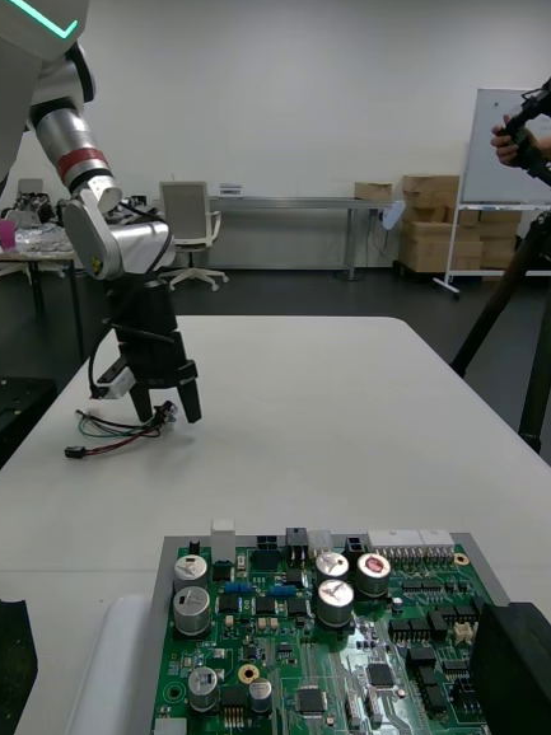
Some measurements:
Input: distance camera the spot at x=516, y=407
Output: Around 2.63 m.
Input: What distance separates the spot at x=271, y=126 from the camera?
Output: Looks like 5.05 m.
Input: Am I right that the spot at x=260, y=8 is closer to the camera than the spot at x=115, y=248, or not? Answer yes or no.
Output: no
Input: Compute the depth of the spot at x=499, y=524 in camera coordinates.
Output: 0.56 m, roughly.
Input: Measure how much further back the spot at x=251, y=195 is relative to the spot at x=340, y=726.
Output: Estimated 5.07 m.
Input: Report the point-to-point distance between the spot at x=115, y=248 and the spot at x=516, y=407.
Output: Around 2.51 m.
